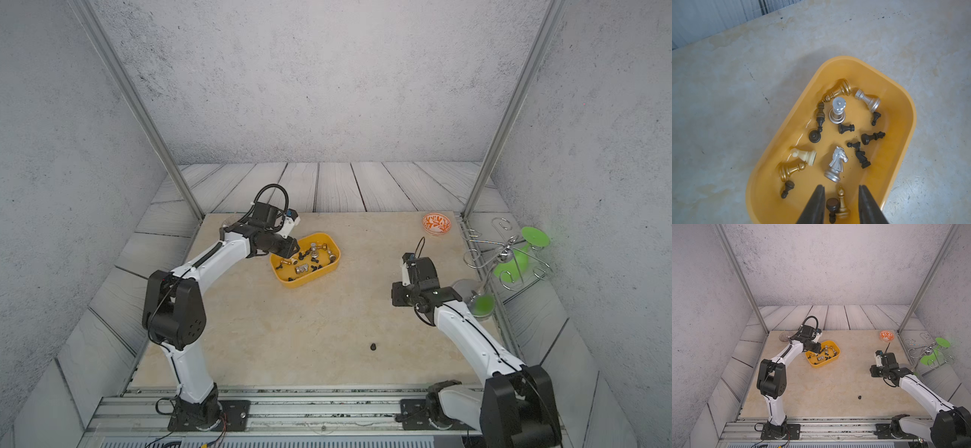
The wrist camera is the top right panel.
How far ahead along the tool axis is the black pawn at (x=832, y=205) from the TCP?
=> about 2.1 inches
